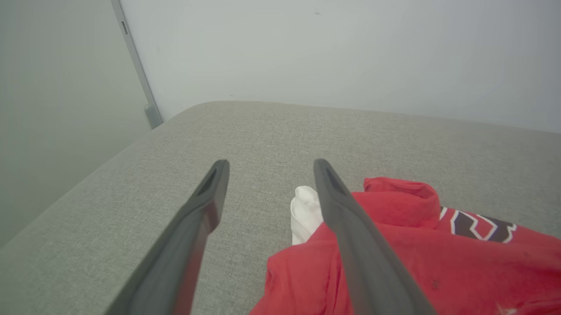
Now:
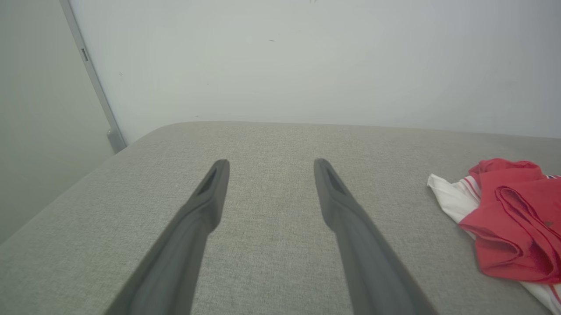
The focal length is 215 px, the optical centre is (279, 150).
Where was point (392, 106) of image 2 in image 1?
[451, 95]
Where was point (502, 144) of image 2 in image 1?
out of view
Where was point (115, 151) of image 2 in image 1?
[151, 127]
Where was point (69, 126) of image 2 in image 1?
[110, 99]
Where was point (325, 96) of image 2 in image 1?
[372, 79]
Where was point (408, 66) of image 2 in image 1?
[477, 48]
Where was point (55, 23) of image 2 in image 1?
out of view
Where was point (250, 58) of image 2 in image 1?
[291, 34]
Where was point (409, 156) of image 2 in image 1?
[480, 156]
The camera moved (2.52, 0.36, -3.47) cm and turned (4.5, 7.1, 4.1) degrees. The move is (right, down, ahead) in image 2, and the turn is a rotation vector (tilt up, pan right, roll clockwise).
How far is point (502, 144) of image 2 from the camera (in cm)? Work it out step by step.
Same point in image 1: out of view, so can't triangulate
Depth by eye ≈ 38.3 cm
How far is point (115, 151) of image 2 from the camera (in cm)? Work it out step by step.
Same point in image 1: (151, 127)
Lens distortion: small
Corrected for the turn = (151, 127) rotated by (-4.5, -7.1, -4.1) degrees = (112, 154)
Disparity in x = 112 − 115 = -3 px, too small to triangulate
Depth by eye ≈ 81.4 cm
